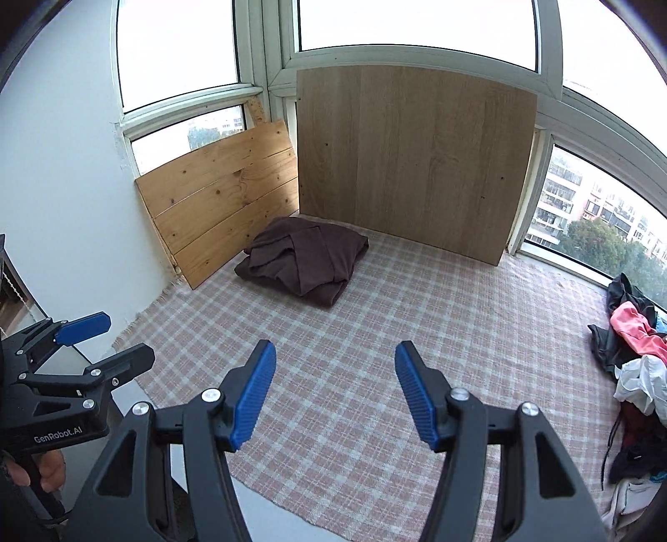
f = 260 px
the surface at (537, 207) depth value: 52 cm
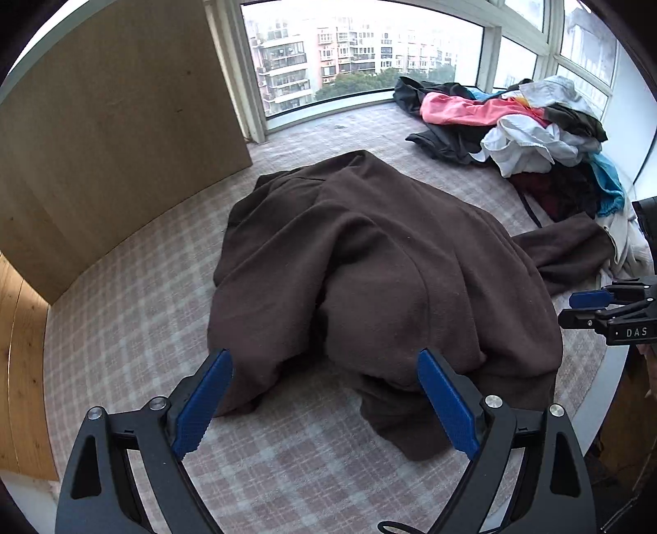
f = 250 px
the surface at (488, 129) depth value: 35 cm
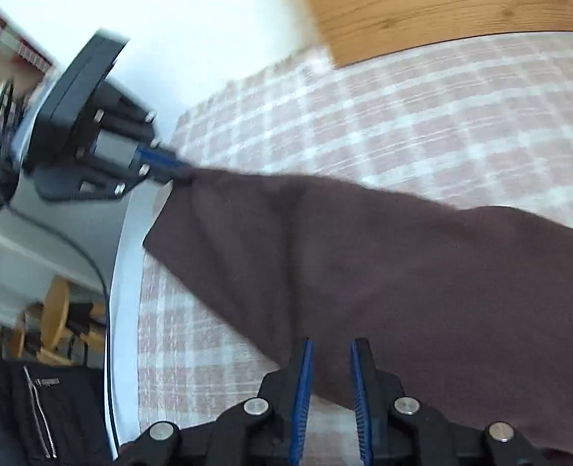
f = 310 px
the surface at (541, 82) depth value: 20 cm
